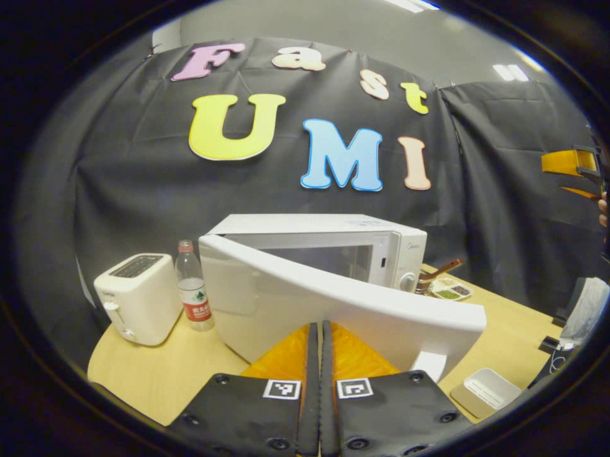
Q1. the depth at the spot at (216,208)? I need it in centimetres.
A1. 62 cm

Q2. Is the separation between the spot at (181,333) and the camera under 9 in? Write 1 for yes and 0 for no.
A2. 0

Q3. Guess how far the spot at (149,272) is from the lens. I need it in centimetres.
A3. 34 cm

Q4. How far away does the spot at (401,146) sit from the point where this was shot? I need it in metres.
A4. 0.85 m

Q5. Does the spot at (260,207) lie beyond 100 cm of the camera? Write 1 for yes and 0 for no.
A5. 0

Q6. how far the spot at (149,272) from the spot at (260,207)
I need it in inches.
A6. 17 in

